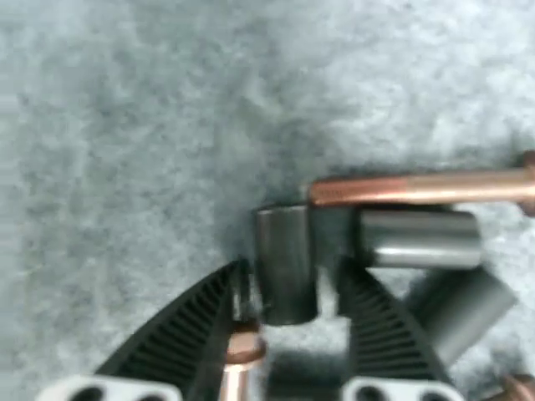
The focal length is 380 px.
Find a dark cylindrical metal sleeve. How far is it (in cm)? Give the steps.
Position in the image: (287, 275)
Opposite edges: (280, 207), (291, 323)
Size in pixels = sqrt((291 - 280)^2 + (323 - 207)^2) = 117 px
Real size: about 3.3 cm
Distance from the camera = focal length * real size / size in pixels = 380 * 3.3 / 117 = 10.7 cm
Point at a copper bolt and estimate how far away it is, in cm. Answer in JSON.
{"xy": [513, 184], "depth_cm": 11.1}
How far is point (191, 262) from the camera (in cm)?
11.5
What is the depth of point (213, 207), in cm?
11.4
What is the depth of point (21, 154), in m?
0.11
